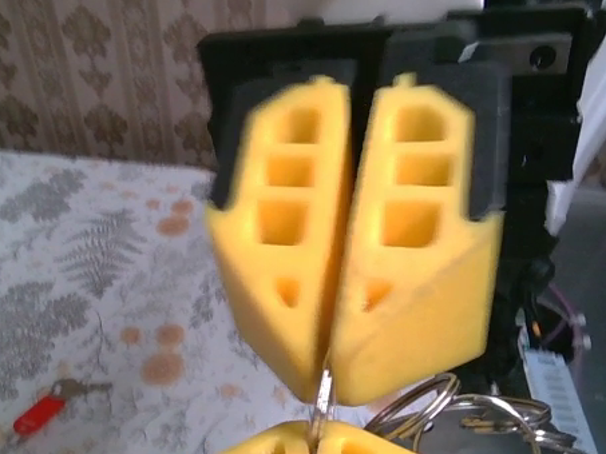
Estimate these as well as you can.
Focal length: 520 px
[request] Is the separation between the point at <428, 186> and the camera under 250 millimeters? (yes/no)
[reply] yes
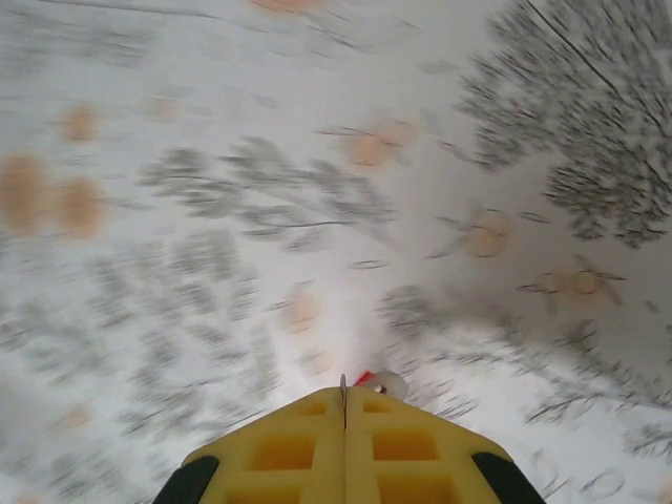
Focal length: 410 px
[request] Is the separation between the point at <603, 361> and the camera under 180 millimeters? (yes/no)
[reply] yes
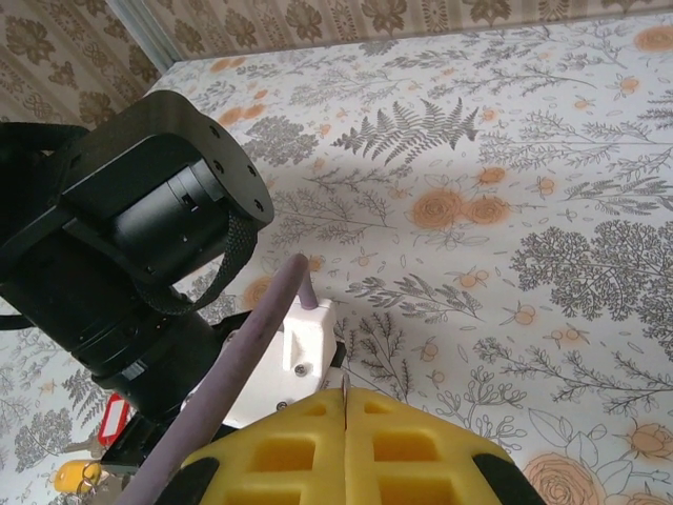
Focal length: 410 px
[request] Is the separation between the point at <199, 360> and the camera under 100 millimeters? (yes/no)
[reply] no
